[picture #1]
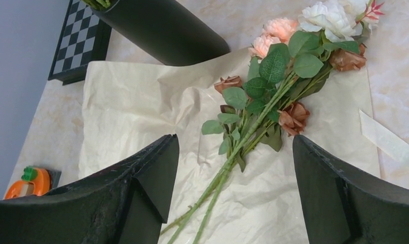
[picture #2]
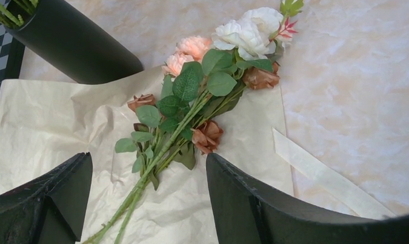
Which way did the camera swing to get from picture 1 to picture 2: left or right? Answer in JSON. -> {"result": "right"}
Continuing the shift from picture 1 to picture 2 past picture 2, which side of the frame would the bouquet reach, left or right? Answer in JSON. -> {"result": "left"}
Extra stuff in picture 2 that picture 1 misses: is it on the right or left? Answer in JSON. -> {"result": "right"}
